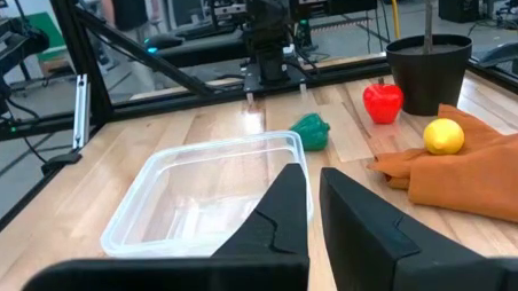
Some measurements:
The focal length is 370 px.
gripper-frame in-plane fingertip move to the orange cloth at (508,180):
0.201 m right, 0.111 m down.
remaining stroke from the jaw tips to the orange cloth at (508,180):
0.195 m.
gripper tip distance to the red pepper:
0.447 m.
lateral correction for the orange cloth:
Right.
